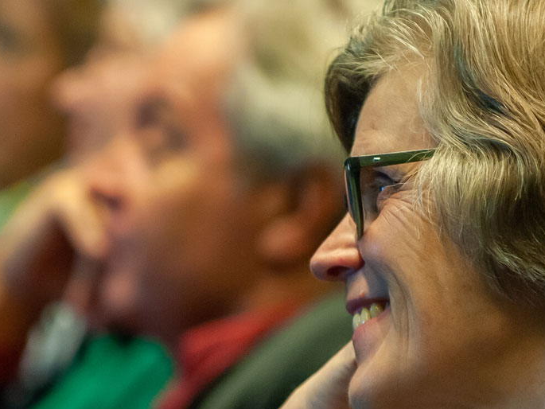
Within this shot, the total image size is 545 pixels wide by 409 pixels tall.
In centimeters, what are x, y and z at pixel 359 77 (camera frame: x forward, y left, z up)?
(230, -6, 8)

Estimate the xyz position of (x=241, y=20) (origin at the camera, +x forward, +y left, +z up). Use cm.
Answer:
(361, 3, 19)

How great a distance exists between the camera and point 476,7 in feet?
6.95

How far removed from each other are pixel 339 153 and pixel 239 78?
0.14 m

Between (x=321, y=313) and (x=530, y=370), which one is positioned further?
(x=321, y=313)

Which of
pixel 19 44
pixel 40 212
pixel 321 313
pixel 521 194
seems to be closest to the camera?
pixel 521 194

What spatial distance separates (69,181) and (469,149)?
6.55 feet

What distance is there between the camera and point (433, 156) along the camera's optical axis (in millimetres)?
2085

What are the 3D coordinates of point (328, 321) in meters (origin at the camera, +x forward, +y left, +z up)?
(3.10, -0.05, -0.10)

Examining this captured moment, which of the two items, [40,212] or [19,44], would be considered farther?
[19,44]

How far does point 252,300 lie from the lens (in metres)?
3.60

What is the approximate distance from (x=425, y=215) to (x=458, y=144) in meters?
0.05

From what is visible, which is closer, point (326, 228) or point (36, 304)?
point (326, 228)

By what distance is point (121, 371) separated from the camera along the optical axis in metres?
4.19

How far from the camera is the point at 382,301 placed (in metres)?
2.19

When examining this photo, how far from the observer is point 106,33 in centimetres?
412

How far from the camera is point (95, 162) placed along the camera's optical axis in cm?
378

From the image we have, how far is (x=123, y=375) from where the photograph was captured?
4168 millimetres

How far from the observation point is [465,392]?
209cm

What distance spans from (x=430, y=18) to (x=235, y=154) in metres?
1.38

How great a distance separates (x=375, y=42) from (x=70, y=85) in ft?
6.20

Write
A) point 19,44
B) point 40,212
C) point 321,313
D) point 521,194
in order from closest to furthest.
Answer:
point 521,194
point 321,313
point 40,212
point 19,44

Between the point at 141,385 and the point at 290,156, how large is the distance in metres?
0.68
